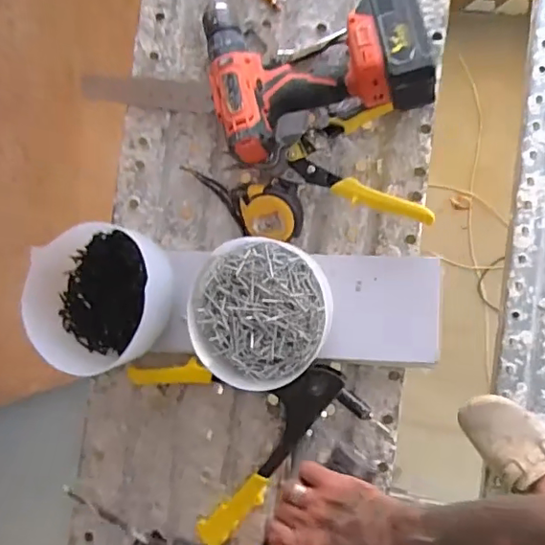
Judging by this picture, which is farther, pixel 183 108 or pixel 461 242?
pixel 461 242

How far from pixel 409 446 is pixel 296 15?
6.881 feet

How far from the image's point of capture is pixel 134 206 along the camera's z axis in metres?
0.68

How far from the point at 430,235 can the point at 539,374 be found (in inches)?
50.75

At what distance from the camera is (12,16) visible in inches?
28.15

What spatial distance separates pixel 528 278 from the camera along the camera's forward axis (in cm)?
99.4

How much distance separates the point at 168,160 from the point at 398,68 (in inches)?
11.94

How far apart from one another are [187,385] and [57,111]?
464mm

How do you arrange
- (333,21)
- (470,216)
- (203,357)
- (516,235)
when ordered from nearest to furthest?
(203,357)
(333,21)
(516,235)
(470,216)

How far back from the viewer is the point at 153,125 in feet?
2.22

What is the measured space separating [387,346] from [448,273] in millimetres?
1729

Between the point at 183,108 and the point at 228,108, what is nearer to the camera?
the point at 228,108

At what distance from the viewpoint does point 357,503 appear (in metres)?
0.51

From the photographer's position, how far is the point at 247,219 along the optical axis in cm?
61.1

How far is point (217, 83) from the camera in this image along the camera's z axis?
1.928 feet

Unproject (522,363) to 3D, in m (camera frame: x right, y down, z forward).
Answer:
(0.464, 0.169, 1.003)

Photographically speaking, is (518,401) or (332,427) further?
(518,401)

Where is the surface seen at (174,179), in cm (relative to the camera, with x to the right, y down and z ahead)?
(-12.1, -11.5, 67.5)

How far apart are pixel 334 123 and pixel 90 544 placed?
58.8cm

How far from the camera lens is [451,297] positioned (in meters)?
2.25

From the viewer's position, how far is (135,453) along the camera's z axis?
690 millimetres

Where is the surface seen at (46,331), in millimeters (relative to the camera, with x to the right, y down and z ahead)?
(-243, 63, 602)

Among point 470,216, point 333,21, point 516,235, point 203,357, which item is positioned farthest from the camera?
point 470,216
